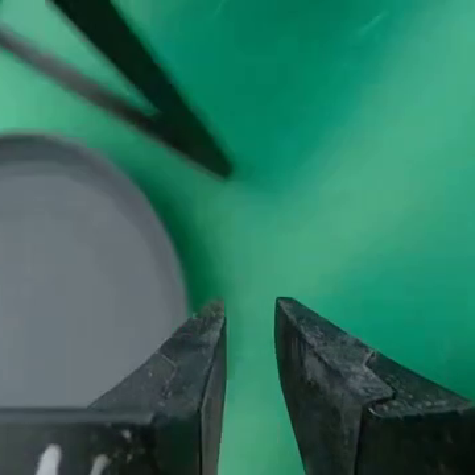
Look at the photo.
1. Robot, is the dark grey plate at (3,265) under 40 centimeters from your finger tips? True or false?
True.
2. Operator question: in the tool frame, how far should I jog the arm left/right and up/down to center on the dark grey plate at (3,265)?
Left: 13.3 centimeters, then down: 4.1 centimeters.
